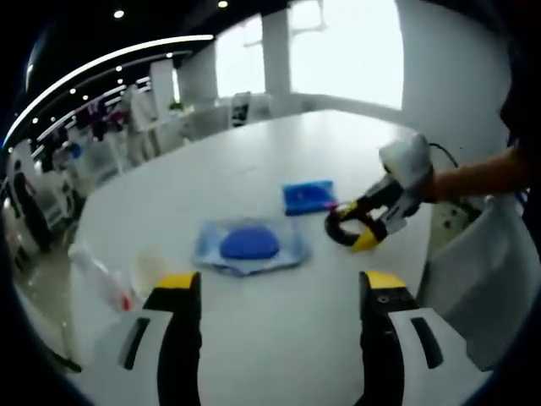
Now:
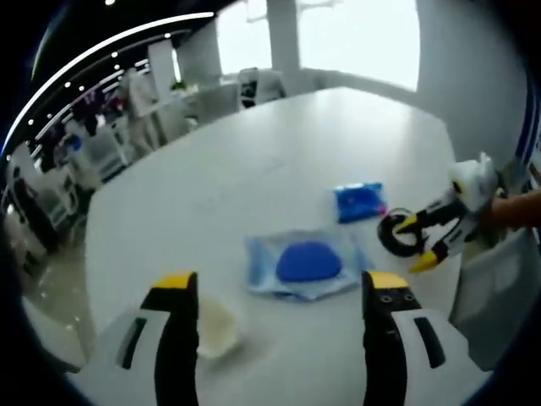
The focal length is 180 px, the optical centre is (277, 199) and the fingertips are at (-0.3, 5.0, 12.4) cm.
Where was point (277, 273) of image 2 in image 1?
[220, 250]
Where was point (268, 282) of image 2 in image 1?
[211, 256]
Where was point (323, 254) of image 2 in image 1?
[263, 237]
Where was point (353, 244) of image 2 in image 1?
[294, 231]
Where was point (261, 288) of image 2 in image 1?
[203, 261]
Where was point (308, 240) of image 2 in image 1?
[252, 225]
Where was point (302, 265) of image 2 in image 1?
[242, 244]
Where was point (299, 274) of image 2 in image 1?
[239, 252]
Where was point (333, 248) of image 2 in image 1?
[273, 232]
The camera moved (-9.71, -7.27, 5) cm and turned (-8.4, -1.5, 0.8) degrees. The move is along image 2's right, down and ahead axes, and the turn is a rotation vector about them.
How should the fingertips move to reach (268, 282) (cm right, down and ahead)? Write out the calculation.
In image 1: (211, 256)
Lens distortion: small
With the camera's turn undone = (211, 256) rotated by (8.4, 1.5, -0.8) degrees = (219, 229)
Parallax in y = 229 - 282 = -53 px
Pixels from centre = 229 - 199 = 30 px
Depth = (focal length · move down - pixels from centre · move ahead) / parallax = (180 · (-7.27) - 30 · 5) / (-53) = (-1308.6 - 150) / (-53) = -1458.6 / (-53) = 27.5 cm
Right of the camera ≈ -1.5 cm
Down from the camera ≈ 13.7 cm
From the fingertips = (right, down, depth) - fingertips = (-1.5, 13.7, 27.5) - (-0.3, 5.0, 12.4) = (-1.2, 8.7, 15.1) cm
Would the fingertips close on that exact spot? no
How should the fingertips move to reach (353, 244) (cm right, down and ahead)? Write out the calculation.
In image 1: (294, 231)
Lens distortion: too large to triangulate
Estimated depth ≈ 29.4 cm
Right of the camera ≈ 13.6 cm
Down from the camera ≈ 8.1 cm
From the fingertips = (right, down, depth) - fingertips = (13.6, 8.1, 29.4) - (-0.3, 5.0, 12.4) = (13.9, 3.1, 17.0) cm
Would the fingertips close on that exact spot? no
